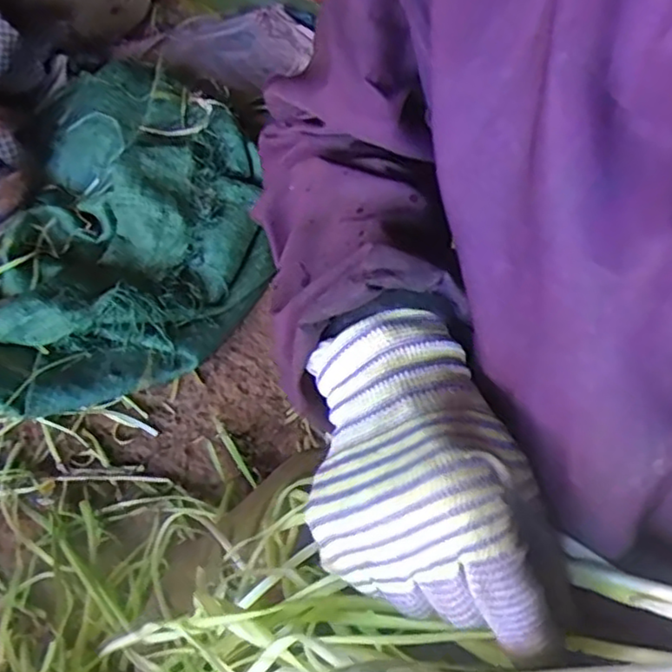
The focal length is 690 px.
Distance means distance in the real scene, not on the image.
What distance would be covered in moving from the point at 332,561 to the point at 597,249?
0.15 m

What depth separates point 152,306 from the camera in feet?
2.49

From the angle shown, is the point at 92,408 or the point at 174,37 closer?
the point at 92,408

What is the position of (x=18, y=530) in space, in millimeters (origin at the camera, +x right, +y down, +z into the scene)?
(-305, 187, 641)

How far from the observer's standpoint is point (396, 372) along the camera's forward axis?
0.28 m

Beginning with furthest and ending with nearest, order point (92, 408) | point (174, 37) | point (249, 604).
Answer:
1. point (174, 37)
2. point (92, 408)
3. point (249, 604)

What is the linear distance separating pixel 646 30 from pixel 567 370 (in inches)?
4.22

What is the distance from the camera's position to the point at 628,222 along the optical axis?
220mm

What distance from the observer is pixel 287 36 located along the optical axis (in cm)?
111.5

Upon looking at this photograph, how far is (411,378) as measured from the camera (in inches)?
11.02

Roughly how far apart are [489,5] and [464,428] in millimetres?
145

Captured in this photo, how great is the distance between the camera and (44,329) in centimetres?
73.2

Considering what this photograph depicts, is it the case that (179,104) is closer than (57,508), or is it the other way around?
(57,508)

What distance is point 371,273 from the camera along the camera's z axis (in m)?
0.29

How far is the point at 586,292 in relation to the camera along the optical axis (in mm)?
226

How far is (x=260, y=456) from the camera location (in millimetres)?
689

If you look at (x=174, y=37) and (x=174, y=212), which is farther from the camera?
(x=174, y=37)

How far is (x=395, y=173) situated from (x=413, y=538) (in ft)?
0.61

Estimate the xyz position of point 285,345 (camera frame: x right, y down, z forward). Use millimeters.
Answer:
(-25, 5, 334)

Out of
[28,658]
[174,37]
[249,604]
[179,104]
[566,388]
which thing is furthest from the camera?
[174,37]

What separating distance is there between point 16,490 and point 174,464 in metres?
0.16

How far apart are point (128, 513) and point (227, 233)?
1.117ft

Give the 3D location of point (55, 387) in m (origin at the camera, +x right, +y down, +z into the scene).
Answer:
(-0.289, 0.053, 0.694)
